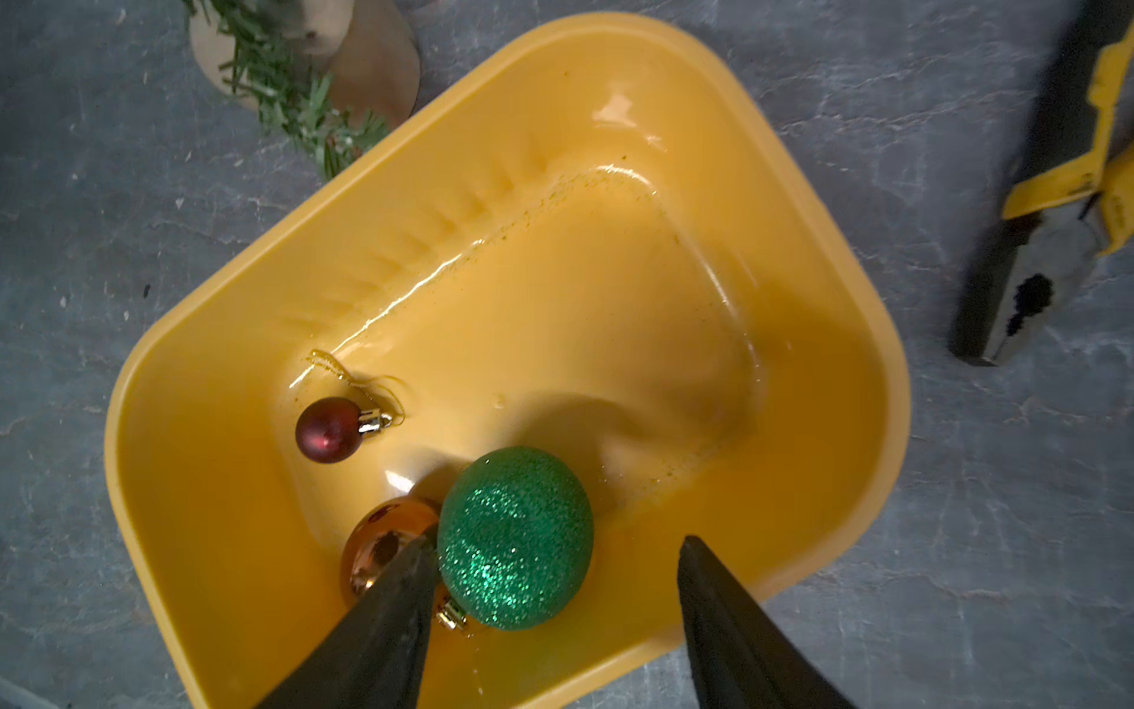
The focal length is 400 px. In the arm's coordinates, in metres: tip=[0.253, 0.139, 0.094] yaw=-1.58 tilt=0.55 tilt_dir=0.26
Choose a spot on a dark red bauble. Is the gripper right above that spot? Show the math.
Dark red bauble: pixel (328, 436)
Where the gripper would land: (582, 506)
Offset right in the image ≈ -0.114 m
Offset up in the image ≈ 0.018 m
Image right, in the arm's axes = (cos(yaw), sin(yaw)) = (cos(-1.58), sin(-1.58)) = (-0.009, -1.000)
Image up, in the arm's axes = (-sin(yaw), cos(yaw)) = (1.000, -0.009)
Move = offset right · image right + offset up · image up = -0.114 · (-0.009, -1.000) + 0.018 · (1.000, -0.009) = (0.019, 0.114) m
Goal = tip + move = (0.253, 0.139) + (0.019, 0.114) = (0.272, 0.253) m
Length of the move = √(0.019² + 0.114²) = 0.116 m
Lined up (within 0.02 m)? 0.116 ≥ 0.02, so no
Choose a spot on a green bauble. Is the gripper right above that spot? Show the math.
Green bauble: pixel (517, 523)
Where the gripper would land: (582, 506)
Offset right in the image ≈ -0.020 m
Offset up in the image ≈ -0.002 m
Image right, in the arm's axes = (cos(yaw), sin(yaw)) = (cos(-1.58), sin(-1.58)) = (-0.009, -1.000)
Image up, in the arm's axes = (-sin(yaw), cos(yaw)) = (1.000, -0.009)
Move = offset right · image right + offset up · image up = -0.020 · (-0.009, -1.000) + (-0.002) · (1.000, -0.009) = (-0.002, 0.020) m
Goal = tip + move = (0.253, 0.139) + (-0.002, 0.020) = (0.251, 0.159) m
Length of the move = √((-0.002)² + 0.020²) = 0.02010 m
Lined up (within 0.02 m)? 0.02010 ≥ 0.02, so no
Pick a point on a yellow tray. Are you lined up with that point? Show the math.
Yellow tray: pixel (580, 257)
Where the gripper would land: (582, 506)
Offset right in the image ≈ -0.004 m
Offset up in the image ≈ 0.093 m
Image right, in the arm's axes = (cos(yaw), sin(yaw)) = (cos(-1.58), sin(-1.58)) = (-0.009, -1.000)
Image up, in the arm's axes = (-sin(yaw), cos(yaw)) = (1.000, -0.009)
Move = offset right · image right + offset up · image up = -0.004 · (-0.009, -1.000) + 0.093 · (1.000, -0.009) = (0.093, 0.003) m
Goal = tip + move = (0.253, 0.139) + (0.093, 0.003) = (0.346, 0.142) m
Length of the move = √(0.093² + 0.003²) = 0.093 m
Lined up (within 0.02 m)? 0.093 ≥ 0.02, so no
